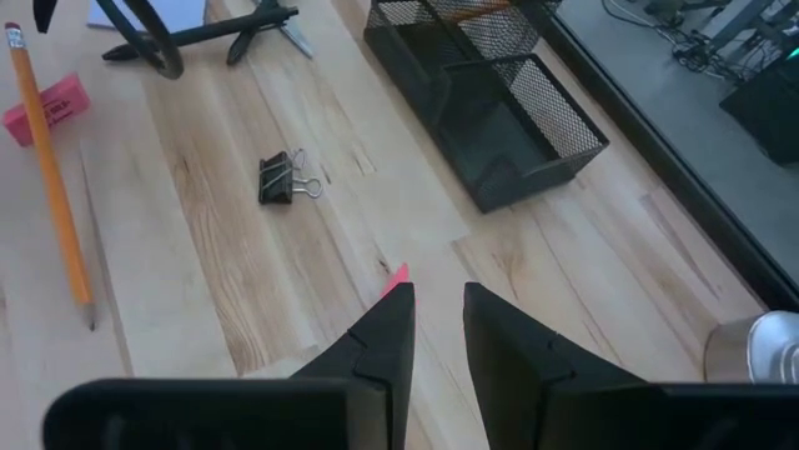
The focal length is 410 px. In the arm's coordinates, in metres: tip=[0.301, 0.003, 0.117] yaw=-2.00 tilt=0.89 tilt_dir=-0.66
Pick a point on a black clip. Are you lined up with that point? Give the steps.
Black clip: at (277, 178)
Where the gripper would land if lowered vertically: (352, 374)
Error right in the picture ≈ -0.057 m
Error up in the picture ≈ 0.117 m
Picture right, in the arm's axes = (cos(yaw), sin(yaw)) = (cos(-2.00), sin(-2.00)) = (-0.416, -0.909)
Picture up, in the arm's axes = (-sin(yaw), cos(yaw)) = (0.909, -0.416)
Move = error right × picture right + error up × picture up = -0.057 × (-0.416, -0.909) + 0.117 × (0.909, -0.416) = (0.130, 0.003) m
Goal = tip + move = (0.301, 0.003) + (0.130, 0.003) = (0.431, 0.006) m
Distance to move = √(0.130² + 0.003²) = 0.130 m
Lined up (within 0.02 m)? 0.130 ≥ 0.02, so no
